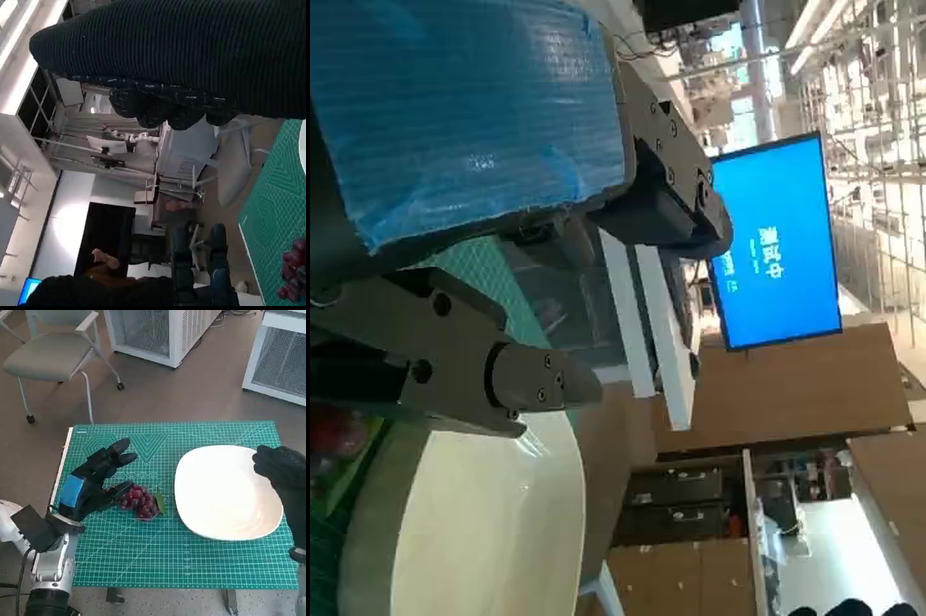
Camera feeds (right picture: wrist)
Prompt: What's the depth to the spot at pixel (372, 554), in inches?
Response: 10.2 inches

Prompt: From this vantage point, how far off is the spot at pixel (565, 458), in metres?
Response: 0.464 metres

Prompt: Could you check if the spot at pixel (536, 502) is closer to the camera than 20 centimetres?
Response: no

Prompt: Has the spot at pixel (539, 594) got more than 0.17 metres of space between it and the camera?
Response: yes

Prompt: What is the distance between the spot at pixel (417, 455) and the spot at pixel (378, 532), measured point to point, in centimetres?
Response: 4.1 centimetres

